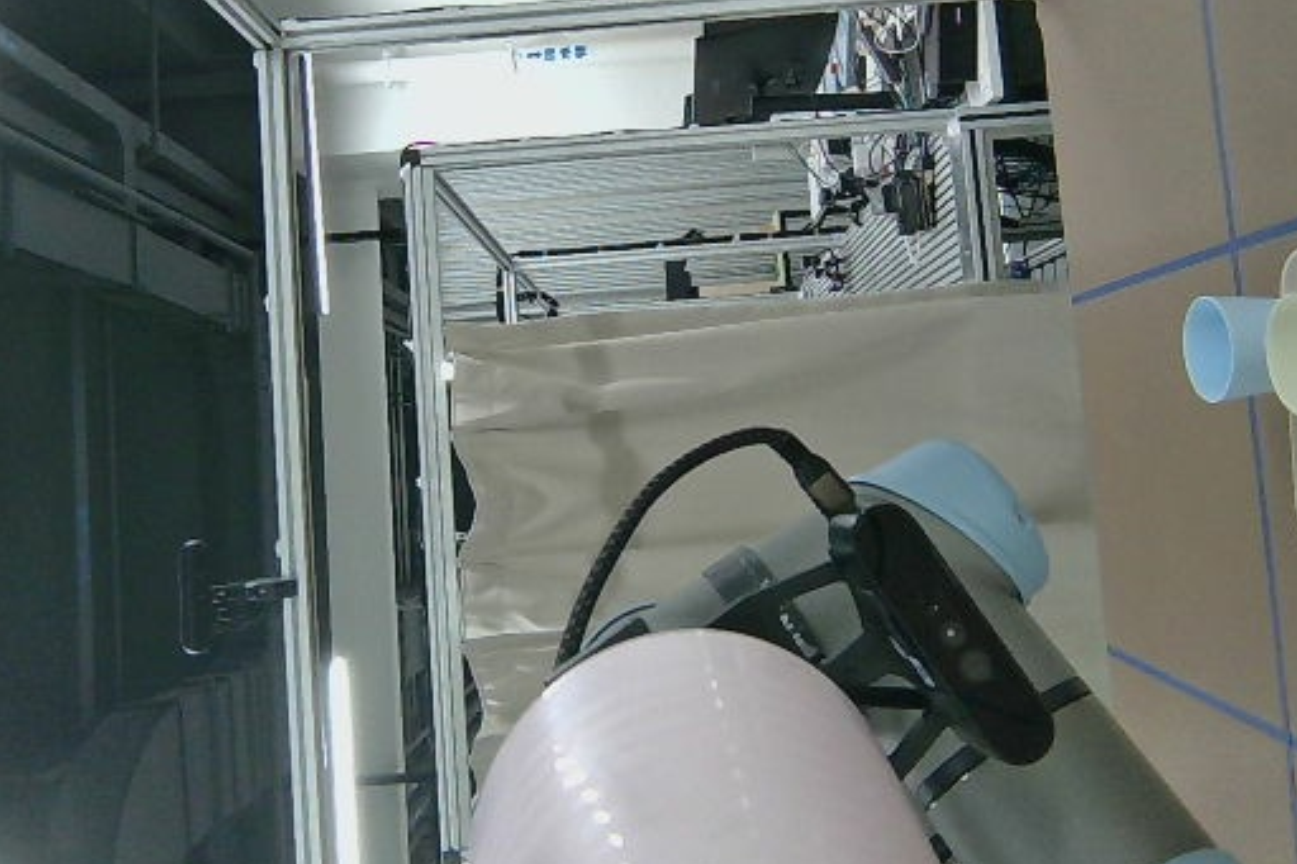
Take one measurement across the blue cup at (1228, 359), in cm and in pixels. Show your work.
Physical size ~ 6.9 cm
Opposite edges: (1228, 297), (1228, 399)
Size in pixels = 399 - 297 = 102 px
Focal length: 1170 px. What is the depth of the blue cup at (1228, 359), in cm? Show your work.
Distance from the camera = focal length * physical size / size in pixels = 1170 * 6.9 / 102 = 79.1 cm
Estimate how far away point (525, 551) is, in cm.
193.8
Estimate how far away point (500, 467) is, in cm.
194.5
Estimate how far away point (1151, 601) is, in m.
1.183
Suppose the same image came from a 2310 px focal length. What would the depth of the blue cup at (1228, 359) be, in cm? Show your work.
Distance from the camera = focal length * physical size / size in pixels = 2310 * 6.9 / 102 = 156.3 cm
